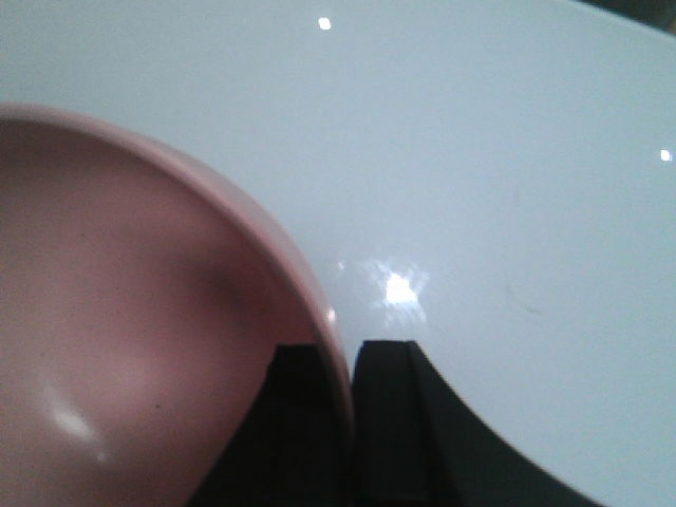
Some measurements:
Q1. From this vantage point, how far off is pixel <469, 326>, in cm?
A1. 35.5 cm

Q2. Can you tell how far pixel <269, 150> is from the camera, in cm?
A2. 44.6 cm

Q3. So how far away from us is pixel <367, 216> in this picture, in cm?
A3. 40.7 cm

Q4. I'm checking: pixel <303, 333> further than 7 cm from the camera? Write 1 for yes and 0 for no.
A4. 1

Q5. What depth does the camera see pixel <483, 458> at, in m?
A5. 0.075 m

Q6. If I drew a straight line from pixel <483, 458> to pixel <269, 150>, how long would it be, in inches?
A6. 15.5 in

